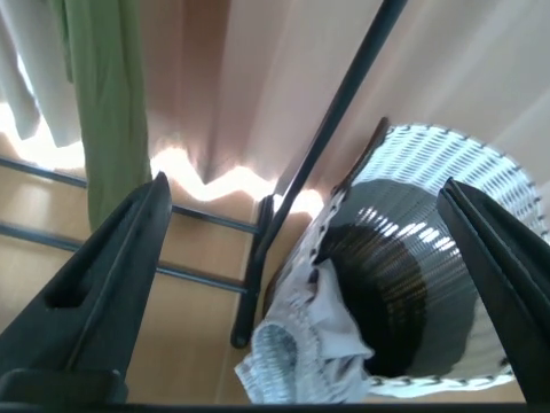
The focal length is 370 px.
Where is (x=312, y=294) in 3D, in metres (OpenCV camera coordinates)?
(0.040, 0.093, 0.394)

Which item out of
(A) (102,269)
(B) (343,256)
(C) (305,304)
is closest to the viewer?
(A) (102,269)

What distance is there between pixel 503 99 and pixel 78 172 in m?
0.92

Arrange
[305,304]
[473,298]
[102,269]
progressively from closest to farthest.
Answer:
1. [102,269]
2. [305,304]
3. [473,298]

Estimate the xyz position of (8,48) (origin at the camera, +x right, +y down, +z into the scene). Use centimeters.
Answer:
(-50.1, -29.7, 69.5)

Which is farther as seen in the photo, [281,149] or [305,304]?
[281,149]

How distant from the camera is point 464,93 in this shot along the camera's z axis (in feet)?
2.31

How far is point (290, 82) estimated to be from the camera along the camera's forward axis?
719 millimetres

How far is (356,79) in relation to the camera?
1.499 feet

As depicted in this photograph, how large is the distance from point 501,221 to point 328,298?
312mm

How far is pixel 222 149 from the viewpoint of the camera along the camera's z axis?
91.6cm

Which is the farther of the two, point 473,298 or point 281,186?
point 281,186

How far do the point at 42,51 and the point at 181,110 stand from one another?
275 millimetres

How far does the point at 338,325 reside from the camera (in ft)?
1.29

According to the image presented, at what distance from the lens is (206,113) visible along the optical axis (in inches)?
31.86

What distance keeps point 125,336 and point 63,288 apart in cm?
2.0

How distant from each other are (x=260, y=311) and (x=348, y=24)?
1.985ft

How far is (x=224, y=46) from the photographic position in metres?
0.66

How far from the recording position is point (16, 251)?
74.9cm

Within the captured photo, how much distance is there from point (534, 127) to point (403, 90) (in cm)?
28.8

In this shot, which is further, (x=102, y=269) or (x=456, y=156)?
(x=456, y=156)

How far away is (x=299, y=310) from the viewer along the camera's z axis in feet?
1.19

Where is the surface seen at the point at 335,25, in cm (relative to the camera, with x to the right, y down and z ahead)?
(10.1, -30.3, 61.9)
